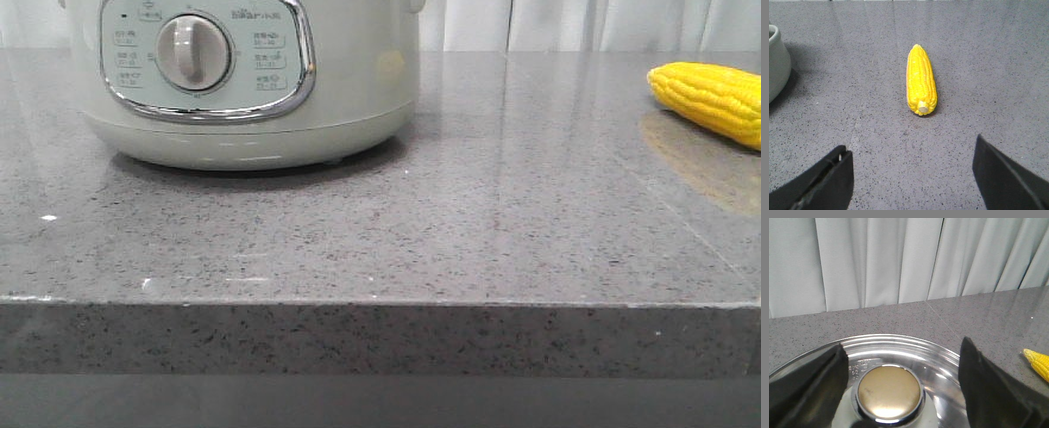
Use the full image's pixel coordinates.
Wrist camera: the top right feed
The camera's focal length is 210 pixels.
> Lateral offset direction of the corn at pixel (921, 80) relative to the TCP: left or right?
right
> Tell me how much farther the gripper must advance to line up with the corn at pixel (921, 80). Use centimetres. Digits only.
24.6
